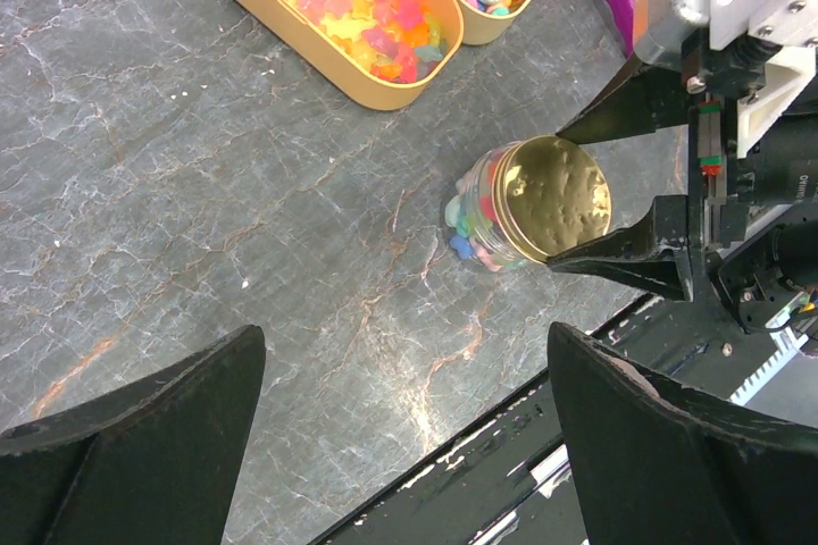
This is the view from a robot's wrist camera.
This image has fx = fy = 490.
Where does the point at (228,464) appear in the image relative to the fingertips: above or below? Below
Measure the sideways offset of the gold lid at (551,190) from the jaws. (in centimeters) Right by 9 centimeters
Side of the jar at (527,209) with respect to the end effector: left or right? Right
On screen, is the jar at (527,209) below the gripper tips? No
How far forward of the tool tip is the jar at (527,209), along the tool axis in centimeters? 14 centimeters
